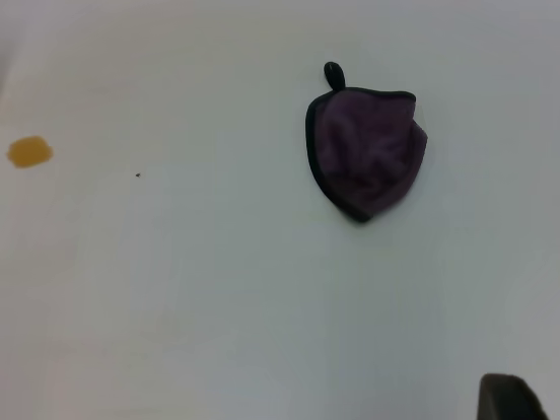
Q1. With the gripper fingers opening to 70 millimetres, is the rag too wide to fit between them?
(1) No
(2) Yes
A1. (2)

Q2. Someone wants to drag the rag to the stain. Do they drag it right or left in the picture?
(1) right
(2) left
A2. (2)

